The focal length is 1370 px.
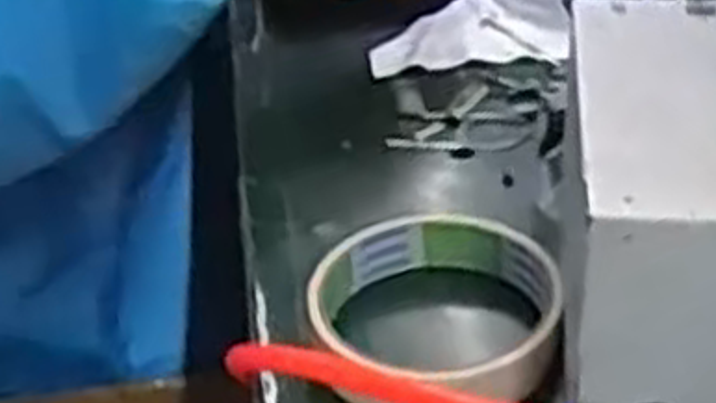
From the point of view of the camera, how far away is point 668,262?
0.37 meters

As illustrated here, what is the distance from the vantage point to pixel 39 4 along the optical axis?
1.765 ft

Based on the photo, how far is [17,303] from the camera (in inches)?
27.41

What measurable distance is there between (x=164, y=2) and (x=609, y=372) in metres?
0.25

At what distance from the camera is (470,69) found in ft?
2.06

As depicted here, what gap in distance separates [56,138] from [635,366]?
0.930 ft

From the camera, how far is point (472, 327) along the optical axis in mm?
522

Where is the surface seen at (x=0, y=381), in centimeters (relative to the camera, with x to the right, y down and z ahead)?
(-18.1, 9.1, 72.7)

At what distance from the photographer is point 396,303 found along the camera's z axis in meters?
0.52

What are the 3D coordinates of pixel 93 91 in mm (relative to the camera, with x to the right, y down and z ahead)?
(-105, -44, 561)

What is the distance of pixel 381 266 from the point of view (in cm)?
51.1

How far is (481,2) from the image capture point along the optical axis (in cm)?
66.7

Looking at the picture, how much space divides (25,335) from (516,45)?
0.28 metres

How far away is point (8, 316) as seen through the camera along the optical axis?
696 millimetres

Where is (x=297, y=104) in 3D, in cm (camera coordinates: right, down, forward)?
(-2.7, -4.4, 63.1)

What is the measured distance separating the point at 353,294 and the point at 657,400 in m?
0.14

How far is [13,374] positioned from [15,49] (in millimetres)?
237

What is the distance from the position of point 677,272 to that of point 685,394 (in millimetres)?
46
